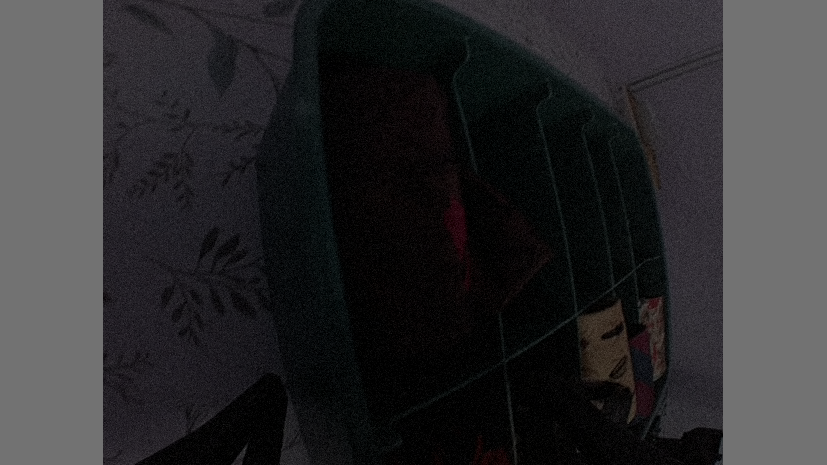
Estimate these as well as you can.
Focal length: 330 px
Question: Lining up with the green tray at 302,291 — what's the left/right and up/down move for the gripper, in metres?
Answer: Left by 0.029 m, up by 0.037 m

